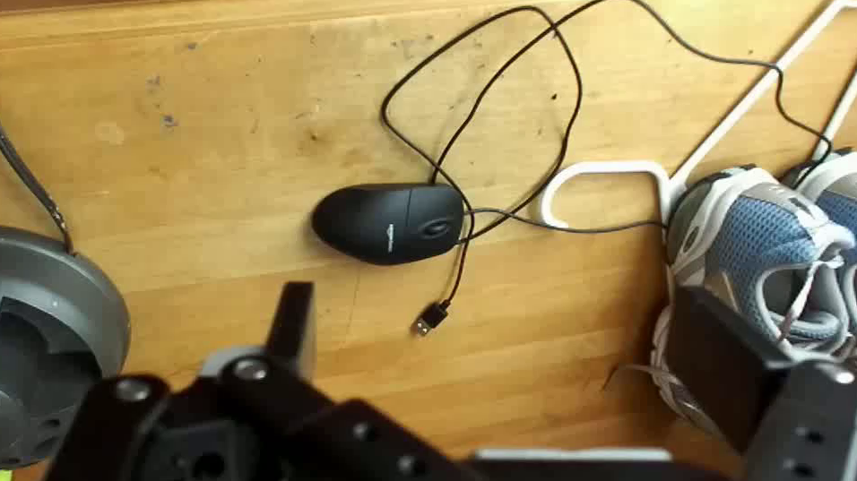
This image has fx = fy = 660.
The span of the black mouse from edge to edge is 5.8cm.
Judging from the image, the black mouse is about 10.4cm long.
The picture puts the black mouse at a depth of 44.5cm.
